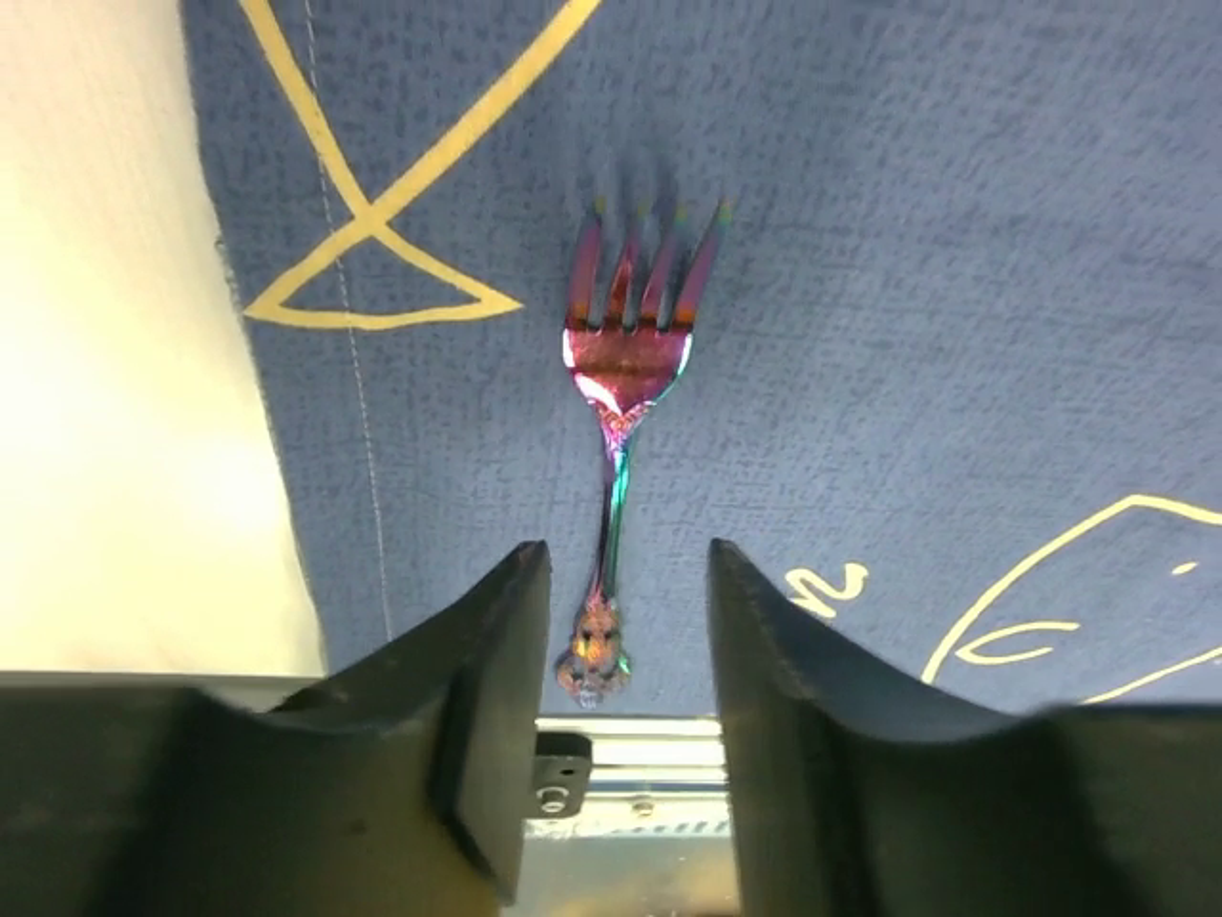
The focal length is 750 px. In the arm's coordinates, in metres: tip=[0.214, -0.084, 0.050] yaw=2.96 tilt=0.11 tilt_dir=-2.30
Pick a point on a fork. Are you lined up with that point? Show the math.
Fork: pixel (625, 358)
Going straight down, the gripper lands at: (617, 440)
Offset right in the picture ≈ 0.003 m
Offset up in the picture ≈ 0.024 m
Picture right, in the arm's axes = (cos(yaw), sin(yaw)) = (cos(2.96), sin(2.96)) = (-0.984, 0.181)
Picture up, in the arm's axes = (-sin(yaw), cos(yaw)) = (-0.181, -0.984)
Move = offset right * picture right + offset up * picture up = 0.003 * (-0.984, 0.181) + 0.024 * (-0.181, -0.984) = (-0.007, -0.023) m
Goal = tip + move = (0.214, -0.084) + (-0.007, -0.023) = (0.207, -0.107) m
Length of the move = sqrt((-0.007)^2 + (-0.023)^2) = 0.024 m
Lined up (within 0.02 m)? 0.024 >= 0.02, so no
